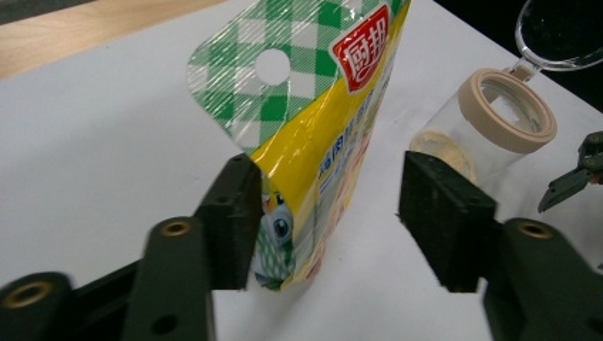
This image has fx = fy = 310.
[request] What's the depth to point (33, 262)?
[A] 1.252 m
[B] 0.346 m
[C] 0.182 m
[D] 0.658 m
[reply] [C]
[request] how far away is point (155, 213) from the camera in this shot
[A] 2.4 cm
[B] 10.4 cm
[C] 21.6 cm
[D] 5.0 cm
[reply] [C]
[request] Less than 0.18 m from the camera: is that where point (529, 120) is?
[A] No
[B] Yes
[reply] [A]
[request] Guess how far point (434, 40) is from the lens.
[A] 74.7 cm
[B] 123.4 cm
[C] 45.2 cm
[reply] [C]
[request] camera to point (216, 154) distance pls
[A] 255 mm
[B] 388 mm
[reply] [A]
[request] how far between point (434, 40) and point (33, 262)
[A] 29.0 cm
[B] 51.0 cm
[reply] [B]
